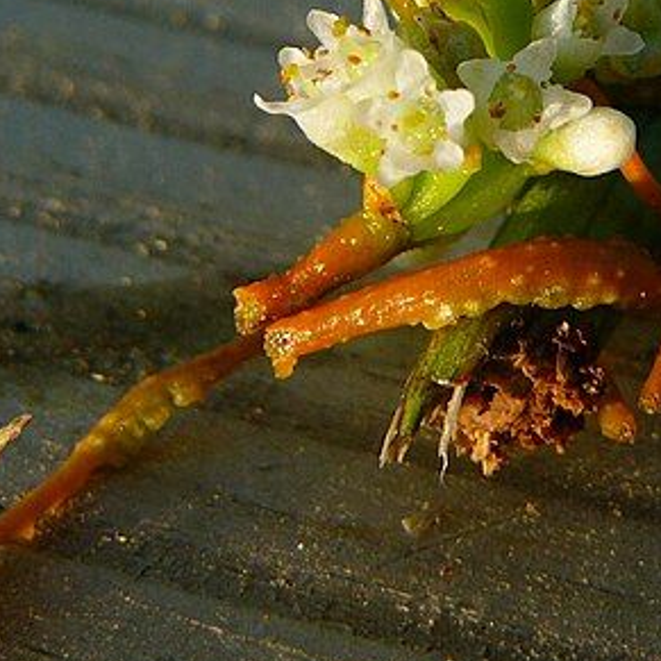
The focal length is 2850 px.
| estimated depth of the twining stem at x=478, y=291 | 7.8 cm. |
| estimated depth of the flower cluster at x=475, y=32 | 7.8 cm. |
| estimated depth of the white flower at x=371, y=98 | 7.6 cm. |
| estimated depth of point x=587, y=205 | 8.3 cm. |
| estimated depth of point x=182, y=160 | 9.4 cm. |
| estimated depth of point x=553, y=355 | 7.9 cm. |
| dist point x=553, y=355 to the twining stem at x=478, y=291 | 0.3 cm. |
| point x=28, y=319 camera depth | 8.7 cm. |
